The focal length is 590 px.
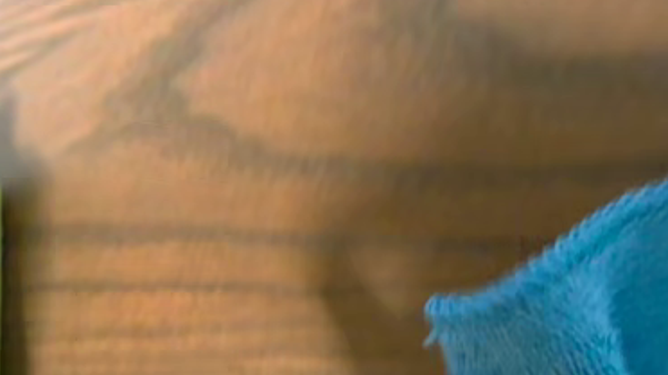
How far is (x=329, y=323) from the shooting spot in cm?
13.2

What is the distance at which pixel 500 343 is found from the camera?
0.107m

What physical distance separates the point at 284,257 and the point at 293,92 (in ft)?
0.137

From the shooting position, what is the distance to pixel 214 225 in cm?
15.6

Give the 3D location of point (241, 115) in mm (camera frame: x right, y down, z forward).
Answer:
(-25, -19, 157)

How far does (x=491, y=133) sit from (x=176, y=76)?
0.322 ft

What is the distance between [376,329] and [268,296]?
31mm

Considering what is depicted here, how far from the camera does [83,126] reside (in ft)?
0.640

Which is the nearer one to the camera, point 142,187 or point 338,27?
point 338,27

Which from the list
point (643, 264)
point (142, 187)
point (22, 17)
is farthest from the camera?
point (22, 17)

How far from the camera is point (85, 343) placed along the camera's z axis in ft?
0.580

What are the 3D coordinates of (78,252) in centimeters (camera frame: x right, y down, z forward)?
(-8.1, 2.1, 18.6)

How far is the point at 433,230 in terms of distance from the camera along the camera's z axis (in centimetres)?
12.2

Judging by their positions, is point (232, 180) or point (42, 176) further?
point (42, 176)

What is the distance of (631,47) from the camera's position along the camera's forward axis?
0.107 meters

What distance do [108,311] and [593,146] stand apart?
0.140 m

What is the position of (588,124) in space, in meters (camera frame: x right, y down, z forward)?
(0.048, -0.012, 0.109)

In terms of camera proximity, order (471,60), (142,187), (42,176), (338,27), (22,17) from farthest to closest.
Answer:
(22,17) > (42,176) > (142,187) > (338,27) > (471,60)

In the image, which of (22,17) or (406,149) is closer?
(406,149)

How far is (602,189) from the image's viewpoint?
10.5 centimetres

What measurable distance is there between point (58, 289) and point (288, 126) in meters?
0.100

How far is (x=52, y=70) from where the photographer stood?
0.691 feet

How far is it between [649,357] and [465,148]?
0.052 meters
